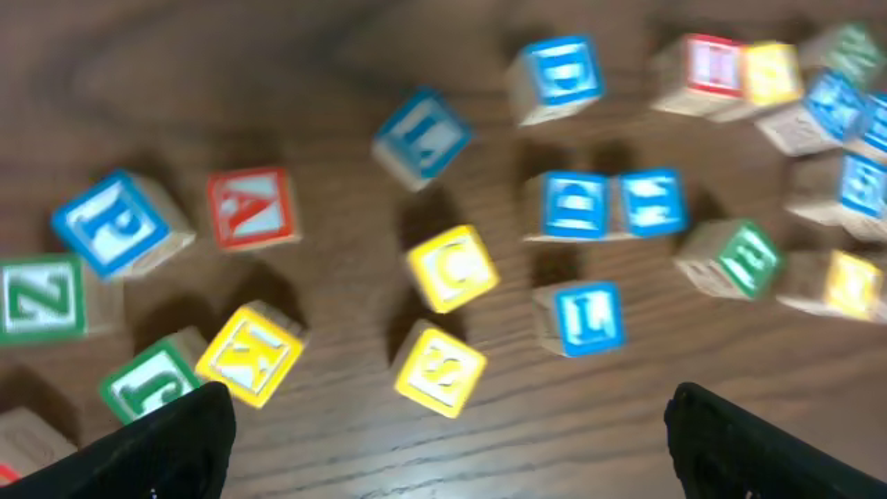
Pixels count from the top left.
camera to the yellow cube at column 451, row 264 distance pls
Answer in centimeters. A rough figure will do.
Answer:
19
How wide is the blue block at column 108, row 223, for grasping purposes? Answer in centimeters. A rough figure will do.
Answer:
3
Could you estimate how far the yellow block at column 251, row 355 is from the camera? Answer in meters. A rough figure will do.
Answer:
0.18
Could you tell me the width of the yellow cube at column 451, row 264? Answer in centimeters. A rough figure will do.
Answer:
3
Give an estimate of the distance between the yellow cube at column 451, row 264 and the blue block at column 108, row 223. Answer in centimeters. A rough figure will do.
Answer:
13
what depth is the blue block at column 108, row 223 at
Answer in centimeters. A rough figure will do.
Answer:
17
